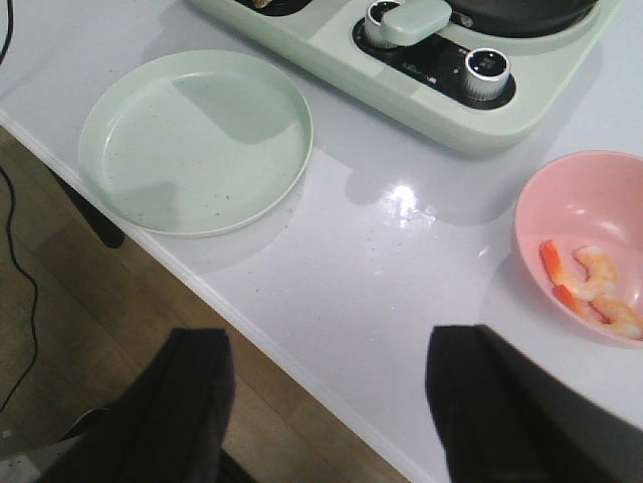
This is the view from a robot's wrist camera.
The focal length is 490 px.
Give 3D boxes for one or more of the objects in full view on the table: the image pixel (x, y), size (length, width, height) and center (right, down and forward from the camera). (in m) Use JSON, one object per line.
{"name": "light green plate", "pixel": [196, 143], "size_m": [0.176, 0.172, 0.019], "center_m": [-0.101, -0.085, 0.408]}

